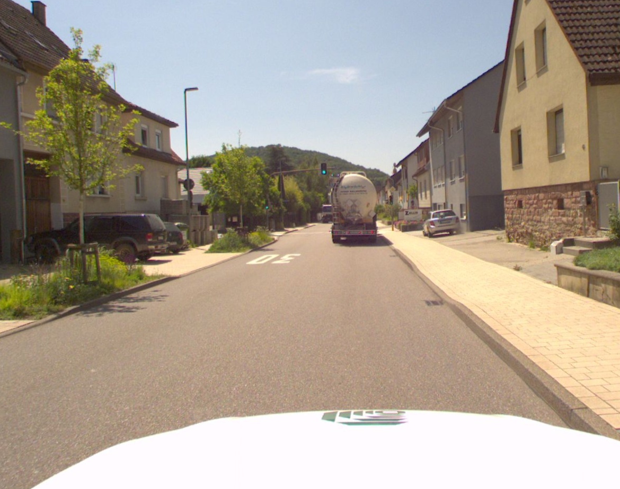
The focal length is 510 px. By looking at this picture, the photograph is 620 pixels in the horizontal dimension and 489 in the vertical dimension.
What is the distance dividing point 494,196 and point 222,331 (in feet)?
75.6

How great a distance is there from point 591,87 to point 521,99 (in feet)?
17.1

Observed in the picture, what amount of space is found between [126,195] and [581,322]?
25.2m

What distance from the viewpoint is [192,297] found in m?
10.8

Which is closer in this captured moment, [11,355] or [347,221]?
[11,355]

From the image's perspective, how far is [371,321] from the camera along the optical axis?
7484 mm

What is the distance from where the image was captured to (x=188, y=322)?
8047mm

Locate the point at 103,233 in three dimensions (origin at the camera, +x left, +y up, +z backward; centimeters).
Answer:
(704, 42, -1857)

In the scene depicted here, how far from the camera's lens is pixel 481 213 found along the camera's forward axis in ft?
89.2

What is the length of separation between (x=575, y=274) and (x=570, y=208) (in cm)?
679

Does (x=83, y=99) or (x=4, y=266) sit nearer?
(x=83, y=99)

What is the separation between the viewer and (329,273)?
14405 millimetres

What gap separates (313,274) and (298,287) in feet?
7.94

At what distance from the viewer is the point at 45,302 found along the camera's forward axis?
378 inches

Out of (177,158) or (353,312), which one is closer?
(353,312)

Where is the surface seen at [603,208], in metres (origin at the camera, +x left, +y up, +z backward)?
(-7.31, 0.87, -12.07)

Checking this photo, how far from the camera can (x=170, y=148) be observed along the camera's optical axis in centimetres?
3380

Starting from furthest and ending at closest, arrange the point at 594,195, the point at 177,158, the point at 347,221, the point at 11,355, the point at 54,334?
the point at 177,158
the point at 347,221
the point at 594,195
the point at 54,334
the point at 11,355

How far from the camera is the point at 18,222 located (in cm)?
1905

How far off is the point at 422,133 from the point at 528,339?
35817 millimetres

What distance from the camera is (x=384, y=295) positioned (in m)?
10.1

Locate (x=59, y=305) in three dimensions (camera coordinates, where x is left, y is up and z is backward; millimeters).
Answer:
(4375, -1041, -9660)

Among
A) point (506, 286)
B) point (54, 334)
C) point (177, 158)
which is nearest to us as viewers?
point (54, 334)
